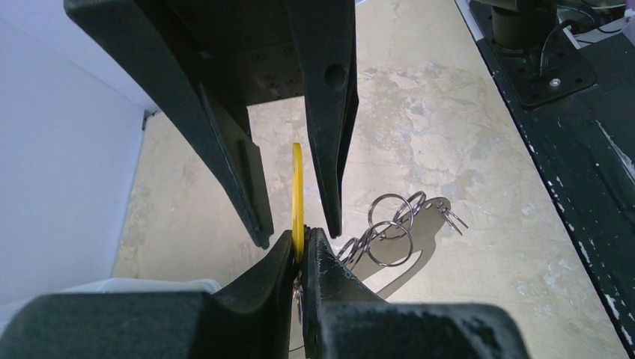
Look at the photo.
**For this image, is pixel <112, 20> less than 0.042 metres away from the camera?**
No.

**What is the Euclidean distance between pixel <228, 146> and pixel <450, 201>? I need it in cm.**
Just about 29.8 centimetres.

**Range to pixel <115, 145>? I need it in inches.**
Around 28.8 inches.

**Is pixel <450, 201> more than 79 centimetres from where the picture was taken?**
No.

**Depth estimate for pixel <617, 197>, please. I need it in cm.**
Roughly 28.8 centimetres.

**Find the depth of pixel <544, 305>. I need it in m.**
Depth: 0.285 metres.

